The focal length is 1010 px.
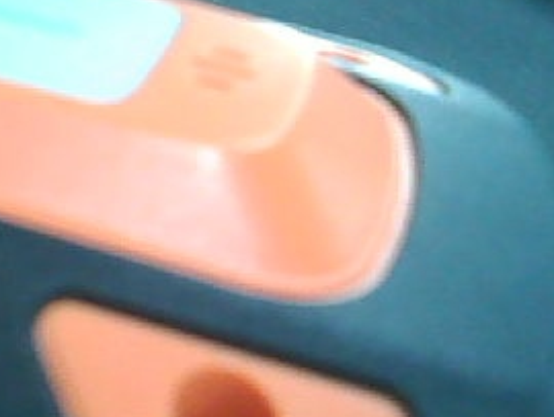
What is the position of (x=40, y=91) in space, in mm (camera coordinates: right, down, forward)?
(-16, -8, 68)

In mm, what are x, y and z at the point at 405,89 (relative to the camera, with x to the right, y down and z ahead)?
(10, -9, 81)

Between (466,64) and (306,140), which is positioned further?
(466,64)

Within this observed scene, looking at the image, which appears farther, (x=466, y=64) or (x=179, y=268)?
(x=466, y=64)

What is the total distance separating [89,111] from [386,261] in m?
0.022

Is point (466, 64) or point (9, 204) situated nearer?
point (9, 204)

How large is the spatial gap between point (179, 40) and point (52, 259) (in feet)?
0.092

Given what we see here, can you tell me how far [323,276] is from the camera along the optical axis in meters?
0.063

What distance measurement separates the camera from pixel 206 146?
0.068m

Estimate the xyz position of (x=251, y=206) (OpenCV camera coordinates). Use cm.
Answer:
(-0.2, 0.0, 6.5)

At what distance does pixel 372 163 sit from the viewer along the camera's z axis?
0.071 metres

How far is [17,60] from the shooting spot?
72 millimetres

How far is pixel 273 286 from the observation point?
6.1cm

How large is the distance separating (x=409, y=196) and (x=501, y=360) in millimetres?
14

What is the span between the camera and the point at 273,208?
2.58 inches

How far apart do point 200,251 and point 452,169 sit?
2.1 cm

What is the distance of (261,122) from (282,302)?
0.052ft

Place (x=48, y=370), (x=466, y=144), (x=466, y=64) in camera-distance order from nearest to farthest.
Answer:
(x=48, y=370) < (x=466, y=144) < (x=466, y=64)

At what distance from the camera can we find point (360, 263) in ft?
0.210

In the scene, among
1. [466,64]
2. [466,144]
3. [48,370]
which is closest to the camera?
[48,370]

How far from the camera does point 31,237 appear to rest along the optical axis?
0.192 ft

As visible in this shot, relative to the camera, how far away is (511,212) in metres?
0.070
